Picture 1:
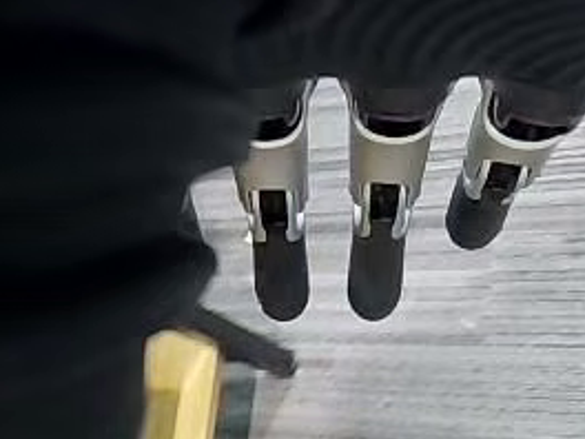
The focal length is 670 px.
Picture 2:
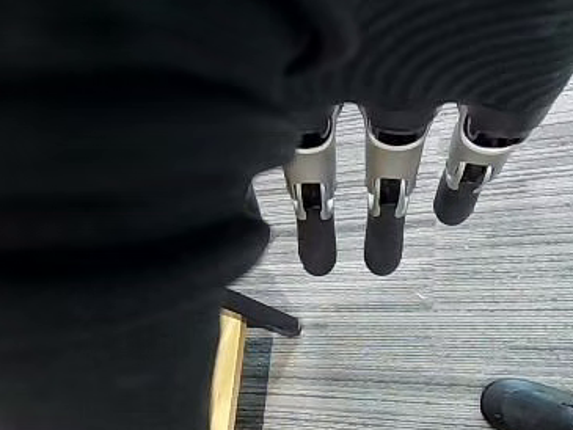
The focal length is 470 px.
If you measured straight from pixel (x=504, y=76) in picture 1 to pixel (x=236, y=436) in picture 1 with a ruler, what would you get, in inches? roughly 23.1 inches
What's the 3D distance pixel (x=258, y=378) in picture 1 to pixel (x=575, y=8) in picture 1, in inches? Roughly 23.4 inches.
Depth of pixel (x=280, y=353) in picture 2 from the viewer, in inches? I'd say 24.3 inches.
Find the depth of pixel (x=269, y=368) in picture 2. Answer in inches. 24.4 inches, roughly.
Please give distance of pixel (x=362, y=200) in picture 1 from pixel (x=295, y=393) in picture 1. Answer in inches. Roughly 19.6 inches.
